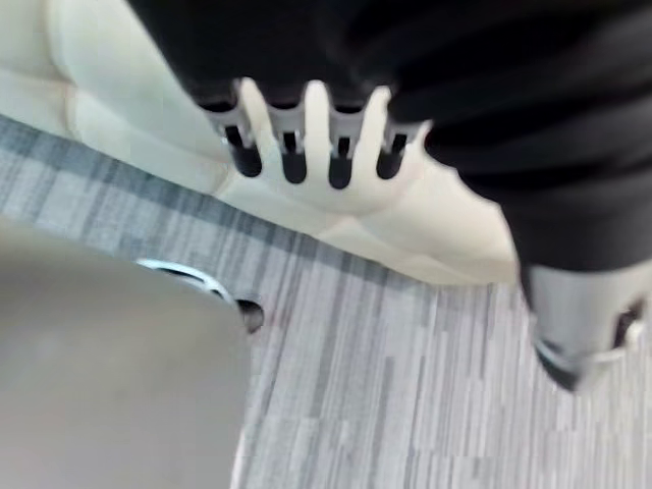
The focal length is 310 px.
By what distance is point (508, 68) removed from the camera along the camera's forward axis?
0.082 m

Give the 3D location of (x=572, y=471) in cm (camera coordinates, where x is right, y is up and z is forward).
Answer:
(93.1, -85.1, 120.6)

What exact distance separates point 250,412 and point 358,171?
1.659ft

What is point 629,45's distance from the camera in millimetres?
73

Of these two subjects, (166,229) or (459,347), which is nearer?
(166,229)

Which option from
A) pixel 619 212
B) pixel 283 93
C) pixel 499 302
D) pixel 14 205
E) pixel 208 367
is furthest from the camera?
pixel 499 302

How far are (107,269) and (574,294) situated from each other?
0.727 ft

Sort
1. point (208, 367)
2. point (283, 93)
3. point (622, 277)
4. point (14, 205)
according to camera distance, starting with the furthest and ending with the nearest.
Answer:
1. point (14, 205)
2. point (208, 367)
3. point (283, 93)
4. point (622, 277)

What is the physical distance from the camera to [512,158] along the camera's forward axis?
100mm

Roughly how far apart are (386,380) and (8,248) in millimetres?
787

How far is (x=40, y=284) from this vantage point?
131mm

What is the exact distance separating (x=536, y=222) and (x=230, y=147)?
169 millimetres

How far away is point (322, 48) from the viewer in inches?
3.90

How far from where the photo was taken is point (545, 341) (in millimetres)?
171

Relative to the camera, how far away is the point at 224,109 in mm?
159

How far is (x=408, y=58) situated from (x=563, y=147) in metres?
0.052

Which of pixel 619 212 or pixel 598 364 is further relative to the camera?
pixel 598 364

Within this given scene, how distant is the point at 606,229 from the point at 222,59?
0.478ft

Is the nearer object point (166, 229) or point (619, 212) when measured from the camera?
point (619, 212)

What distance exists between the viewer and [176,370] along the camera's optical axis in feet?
0.534

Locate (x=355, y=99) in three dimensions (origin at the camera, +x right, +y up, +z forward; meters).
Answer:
(0.009, 0.072, 0.144)

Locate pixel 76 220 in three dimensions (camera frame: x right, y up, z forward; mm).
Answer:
(-423, 56, 507)

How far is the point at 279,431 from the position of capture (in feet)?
2.065
